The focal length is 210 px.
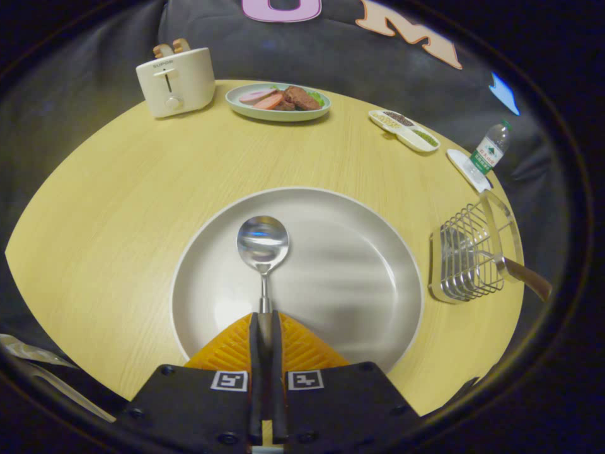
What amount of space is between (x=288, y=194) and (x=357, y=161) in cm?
15.5

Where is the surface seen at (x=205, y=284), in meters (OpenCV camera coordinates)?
(-0.080, 0.055, 0.153)

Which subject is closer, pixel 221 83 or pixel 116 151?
pixel 116 151

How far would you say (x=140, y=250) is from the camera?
0.541 feet

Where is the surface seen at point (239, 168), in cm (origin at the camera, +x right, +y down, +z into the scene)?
(-7.9, -8.8, 24.7)

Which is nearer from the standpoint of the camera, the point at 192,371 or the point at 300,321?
the point at 192,371

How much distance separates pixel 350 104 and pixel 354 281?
0.483 metres

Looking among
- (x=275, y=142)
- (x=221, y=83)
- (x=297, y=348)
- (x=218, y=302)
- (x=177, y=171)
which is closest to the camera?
(x=297, y=348)

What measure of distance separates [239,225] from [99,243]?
0.184 m

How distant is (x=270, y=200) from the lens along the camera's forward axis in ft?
0.636

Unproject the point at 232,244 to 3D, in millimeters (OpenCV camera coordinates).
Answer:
(-62, 18, 177)

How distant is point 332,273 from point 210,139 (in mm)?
280

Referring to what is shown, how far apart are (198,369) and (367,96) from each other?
0.726 meters

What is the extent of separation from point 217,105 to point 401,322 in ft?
1.664

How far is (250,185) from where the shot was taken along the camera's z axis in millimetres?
234

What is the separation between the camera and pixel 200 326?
13.2 centimetres

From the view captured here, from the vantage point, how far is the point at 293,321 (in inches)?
4.92

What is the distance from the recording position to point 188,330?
12.2 centimetres

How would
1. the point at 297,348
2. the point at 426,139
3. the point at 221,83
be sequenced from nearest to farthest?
the point at 297,348 → the point at 426,139 → the point at 221,83

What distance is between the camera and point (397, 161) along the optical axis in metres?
0.312

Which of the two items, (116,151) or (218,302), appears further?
(116,151)

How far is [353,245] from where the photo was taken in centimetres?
20.1

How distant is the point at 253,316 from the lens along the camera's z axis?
0.128 m
